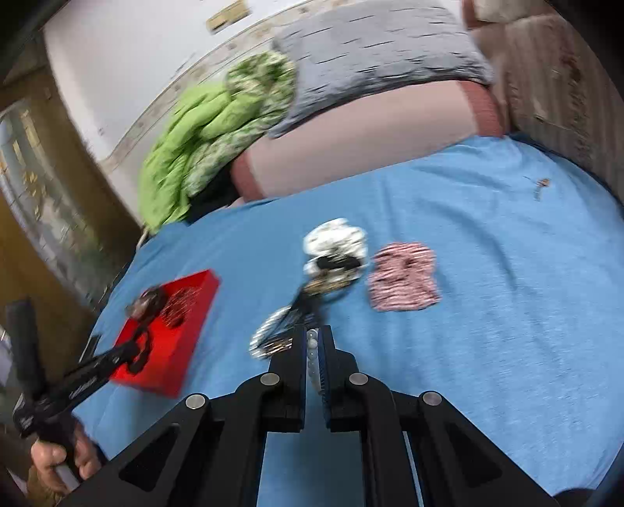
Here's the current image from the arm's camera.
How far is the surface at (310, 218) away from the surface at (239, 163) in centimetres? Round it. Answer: Looks like 35 centimetres.
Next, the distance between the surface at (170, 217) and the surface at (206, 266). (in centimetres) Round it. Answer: Close to 43 centimetres.
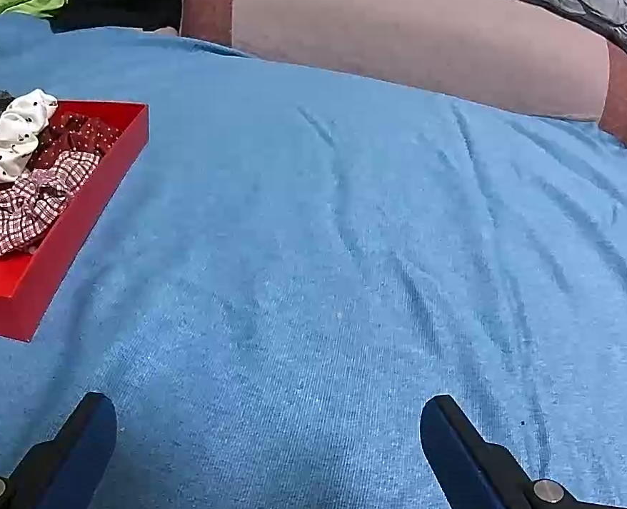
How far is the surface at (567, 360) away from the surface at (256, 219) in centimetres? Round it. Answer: Looks like 23 centimetres.
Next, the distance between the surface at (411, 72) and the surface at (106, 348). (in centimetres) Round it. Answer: Close to 59 centimetres.
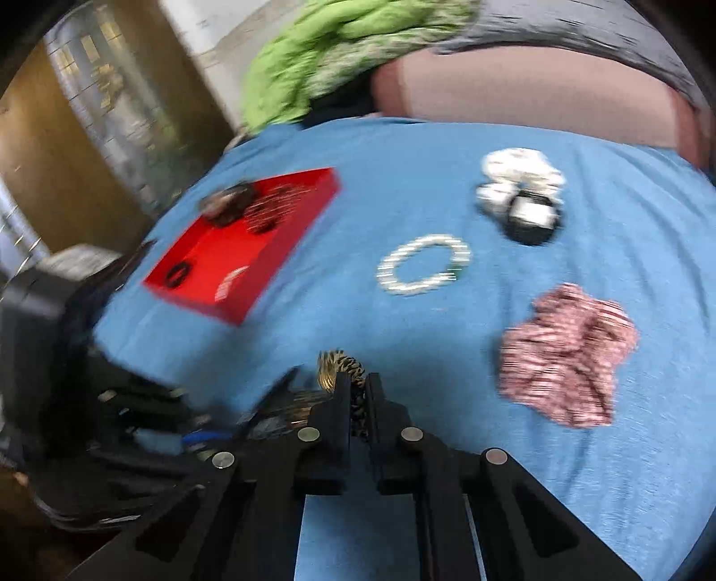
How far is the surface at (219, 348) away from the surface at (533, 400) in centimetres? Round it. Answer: Looks like 24 centimetres.
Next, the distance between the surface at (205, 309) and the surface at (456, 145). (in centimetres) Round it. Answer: Close to 40 centimetres.
